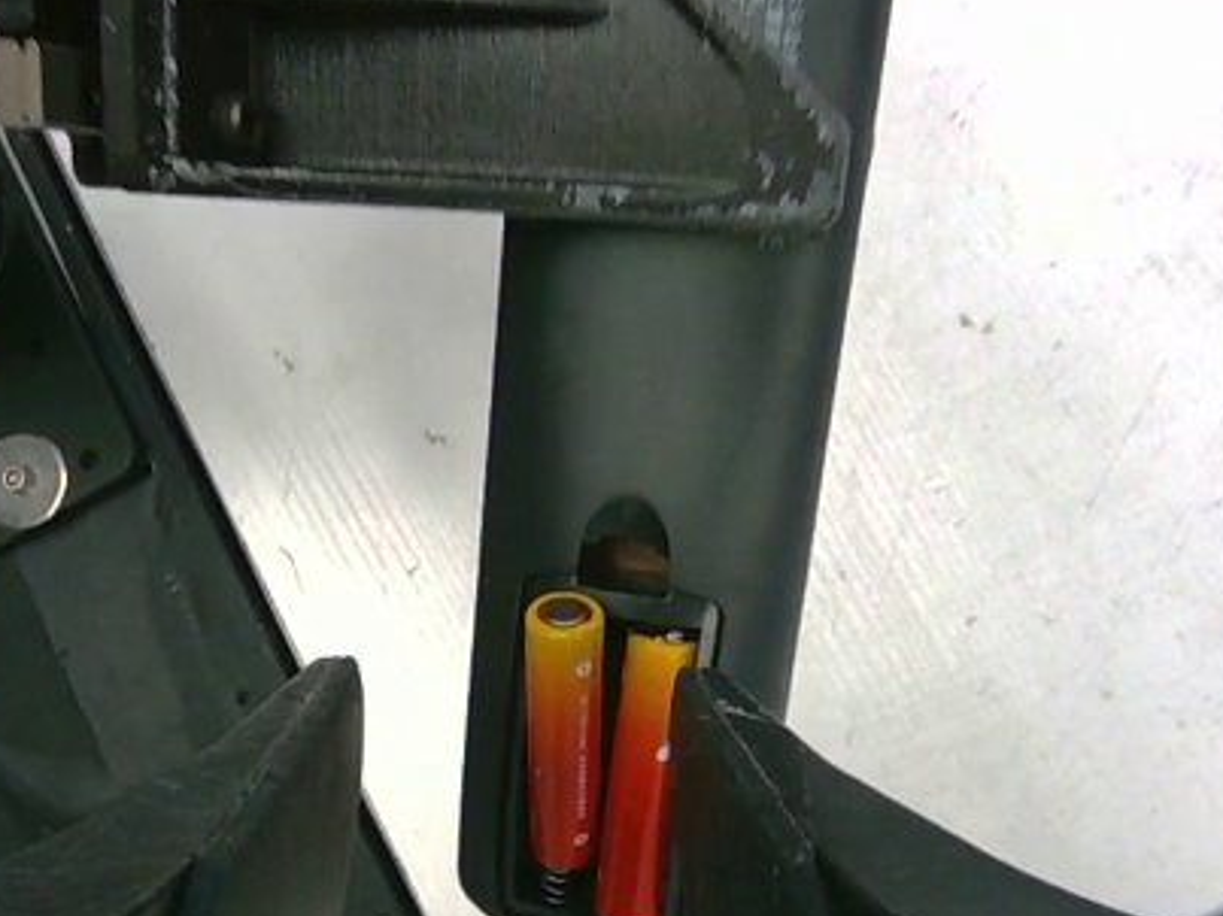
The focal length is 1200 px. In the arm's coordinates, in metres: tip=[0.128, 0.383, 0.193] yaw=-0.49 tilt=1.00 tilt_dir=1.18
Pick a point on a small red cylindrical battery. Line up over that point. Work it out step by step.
Small red cylindrical battery: pixel (632, 881)
Where the gripper would land: (525, 692)
Error right in the picture ≈ 0.014 m
Error up in the picture ≈ -0.026 m
Picture right, in the arm's axes = (cos(yaw), sin(yaw)) = (cos(-0.49), sin(-0.49)) = (0.882, -0.471)
Picture up, in the arm's axes = (-sin(yaw), cos(yaw)) = (0.471, 0.882)
Move = error right · picture right + error up · picture up = 0.014 · (0.882, -0.471) + (-0.026) · (0.471, 0.882) = (0.000, -0.030) m
Target = tip + move = (0.128, 0.383) + (0.000, -0.030) = (0.128, 0.353) m
Distance to move = √(0.000² + (-0.030)²) = 0.030 m
Lined up already (within 0.02 m)? 0.030 ≥ 0.02, so no
